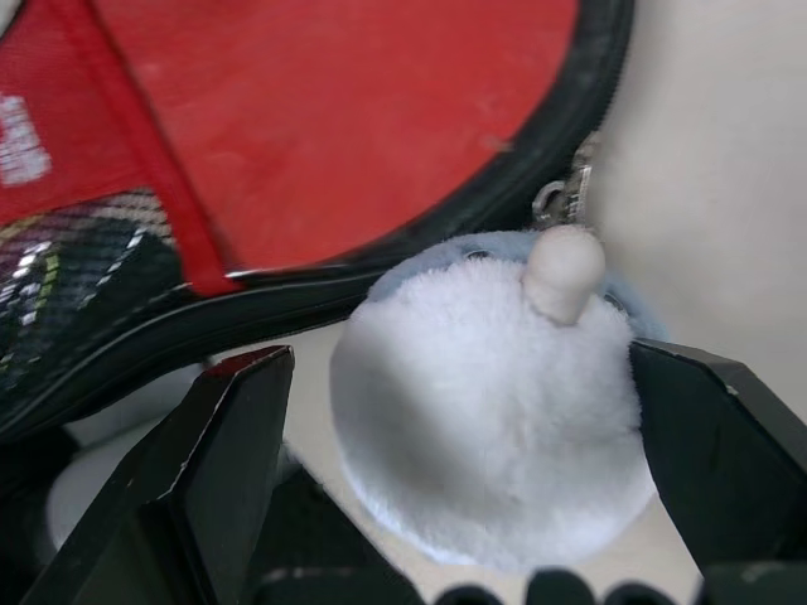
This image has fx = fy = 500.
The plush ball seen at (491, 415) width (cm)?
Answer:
Approx. 6.0 cm.
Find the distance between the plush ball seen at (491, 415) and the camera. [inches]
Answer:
Approx. 3.6 in.
